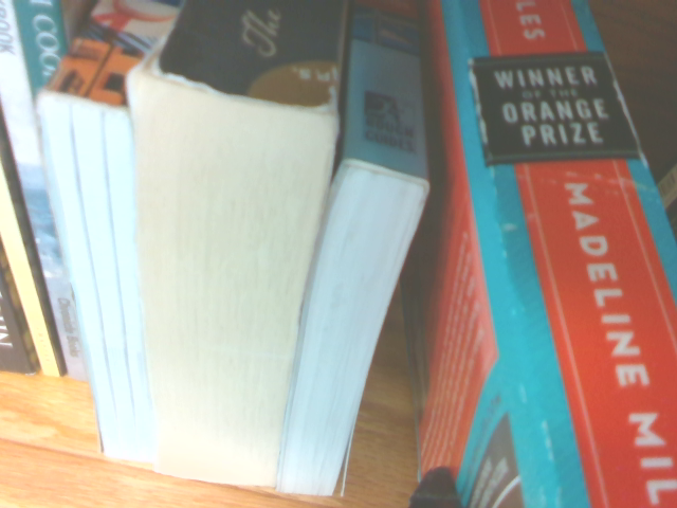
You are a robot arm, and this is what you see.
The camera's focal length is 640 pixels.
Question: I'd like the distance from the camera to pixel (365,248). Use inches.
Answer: The depth is 4.8in.

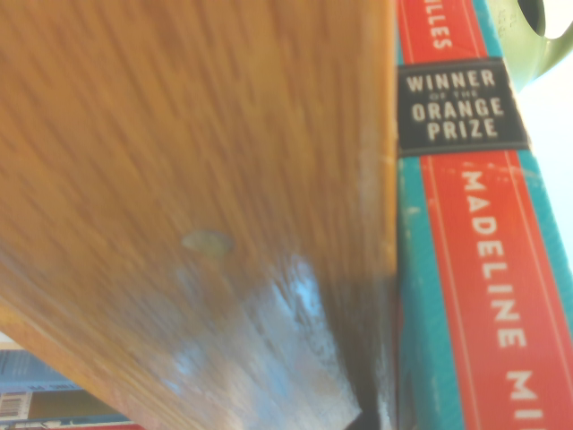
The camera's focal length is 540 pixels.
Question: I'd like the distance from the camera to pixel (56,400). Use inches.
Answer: The depth is 17.5in.

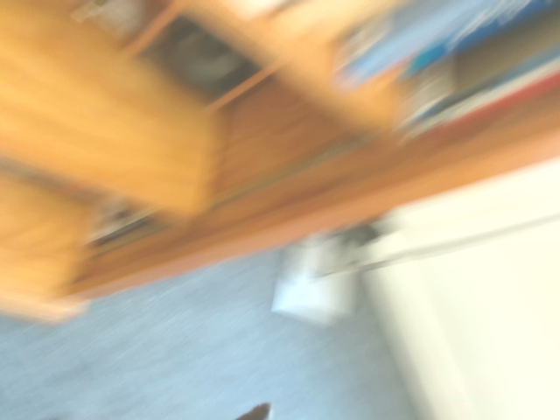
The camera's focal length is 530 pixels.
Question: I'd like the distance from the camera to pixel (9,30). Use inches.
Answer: The depth is 22.0in.

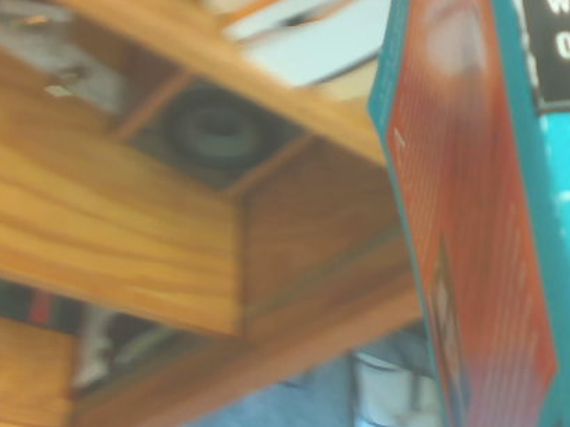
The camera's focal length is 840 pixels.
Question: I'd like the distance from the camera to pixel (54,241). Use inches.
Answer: The depth is 29.2in.

